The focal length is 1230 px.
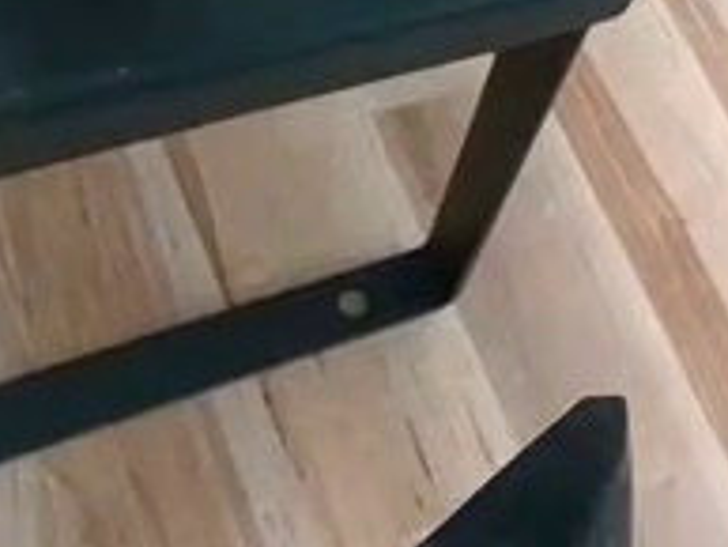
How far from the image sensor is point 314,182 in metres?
0.29

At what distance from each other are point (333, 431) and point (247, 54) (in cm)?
13.8

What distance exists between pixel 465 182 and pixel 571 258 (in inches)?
2.26

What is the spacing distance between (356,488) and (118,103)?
0.14m

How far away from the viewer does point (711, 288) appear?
0.950 feet

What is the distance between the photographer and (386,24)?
5.86 inches

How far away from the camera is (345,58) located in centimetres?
15.0

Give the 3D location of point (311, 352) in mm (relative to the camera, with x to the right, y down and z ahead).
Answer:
(-10, 17, 275)

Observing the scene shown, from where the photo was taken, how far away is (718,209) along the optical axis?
0.978ft

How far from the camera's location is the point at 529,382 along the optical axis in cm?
27.7

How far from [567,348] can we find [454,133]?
0.06 metres

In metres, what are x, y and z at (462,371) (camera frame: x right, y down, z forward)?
(0.023, 0.022, 0.277)

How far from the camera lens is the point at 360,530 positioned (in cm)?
26.2

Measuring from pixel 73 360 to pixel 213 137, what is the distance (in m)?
0.06

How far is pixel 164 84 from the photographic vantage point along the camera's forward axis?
0.14m

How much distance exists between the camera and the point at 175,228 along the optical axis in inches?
11.23

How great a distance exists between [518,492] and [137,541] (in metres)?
0.19

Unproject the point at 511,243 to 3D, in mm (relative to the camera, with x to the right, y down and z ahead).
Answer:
(35, -7, 290)
